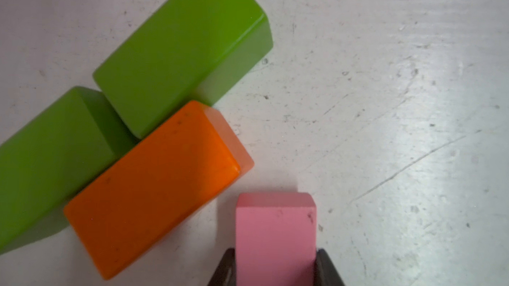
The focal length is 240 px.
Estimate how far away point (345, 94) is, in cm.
10.6
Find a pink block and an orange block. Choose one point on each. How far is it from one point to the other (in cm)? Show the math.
Pink block: at (275, 216), depth ≈ 8.3 cm
Orange block: at (191, 158), depth ≈ 8.1 cm
Offset in the image plane ≈ 3.4 cm
Depth offset = 8.3 − 8.1 = 0.2 cm
Straight-line distance = √(offset in the image plane² + depth offset²) = √(3.4² + 0.2²) = 3.4 cm
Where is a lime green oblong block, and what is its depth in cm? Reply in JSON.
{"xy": [203, 40], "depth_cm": 8.3}
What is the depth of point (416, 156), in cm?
10.3
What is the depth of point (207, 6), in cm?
8.3
